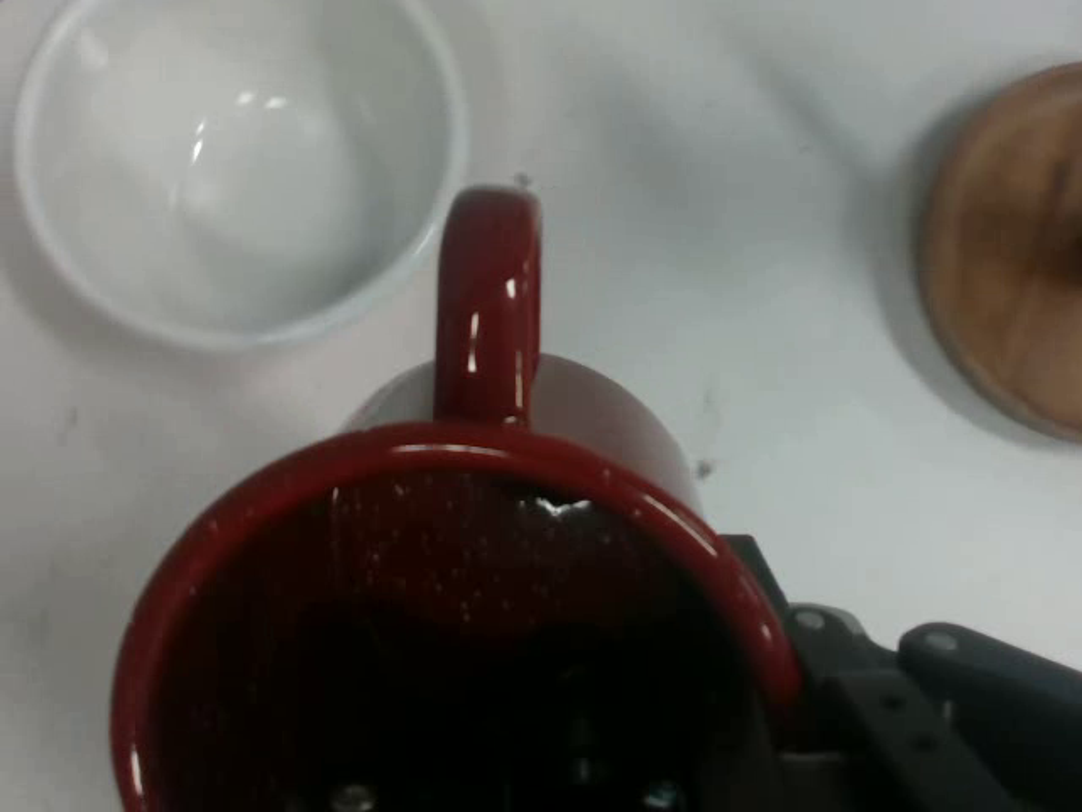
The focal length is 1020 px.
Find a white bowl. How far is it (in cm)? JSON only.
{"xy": [235, 163], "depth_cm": 37.7}
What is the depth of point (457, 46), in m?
0.398
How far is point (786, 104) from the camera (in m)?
0.400
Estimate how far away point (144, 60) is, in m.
0.359
